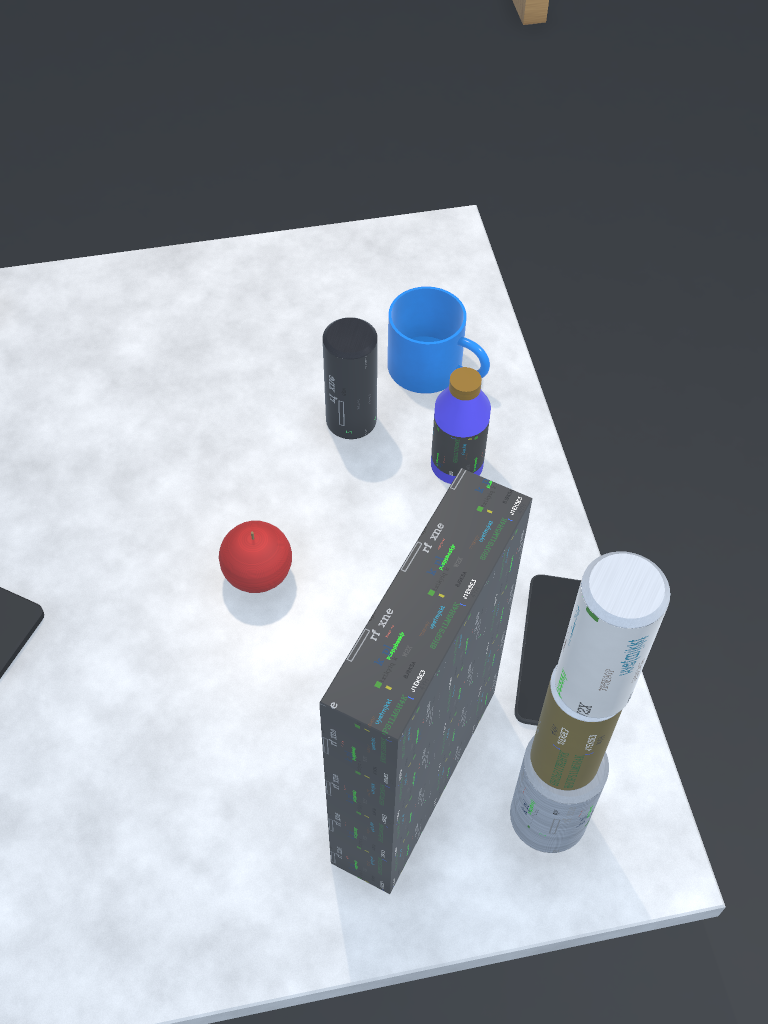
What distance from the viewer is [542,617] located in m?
1.16

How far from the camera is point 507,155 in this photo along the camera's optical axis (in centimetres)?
252.6

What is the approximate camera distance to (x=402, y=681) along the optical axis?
786 mm

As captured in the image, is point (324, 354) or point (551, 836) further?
point (324, 354)

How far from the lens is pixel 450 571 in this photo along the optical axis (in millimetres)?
832

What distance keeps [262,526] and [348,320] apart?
0.22 metres

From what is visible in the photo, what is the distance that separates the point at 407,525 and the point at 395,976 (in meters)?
0.43

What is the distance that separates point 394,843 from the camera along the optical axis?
0.93m

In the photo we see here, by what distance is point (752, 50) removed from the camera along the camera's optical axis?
107.43 inches

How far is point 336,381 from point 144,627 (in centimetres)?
29.9

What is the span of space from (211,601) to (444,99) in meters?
1.76

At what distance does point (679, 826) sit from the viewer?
1059 millimetres

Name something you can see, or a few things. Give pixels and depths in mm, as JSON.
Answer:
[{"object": "bottle", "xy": [460, 426], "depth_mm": 1178}, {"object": "can", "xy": [610, 633], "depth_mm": 736}]

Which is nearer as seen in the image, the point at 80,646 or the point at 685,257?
the point at 80,646

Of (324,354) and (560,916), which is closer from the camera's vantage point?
(560,916)

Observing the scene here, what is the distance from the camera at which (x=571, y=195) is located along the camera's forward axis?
2.46 meters

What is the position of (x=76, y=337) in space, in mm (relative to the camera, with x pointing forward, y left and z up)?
(1360, 337, 191)

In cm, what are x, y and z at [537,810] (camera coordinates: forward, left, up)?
(97.8, -12.1, -23.5)
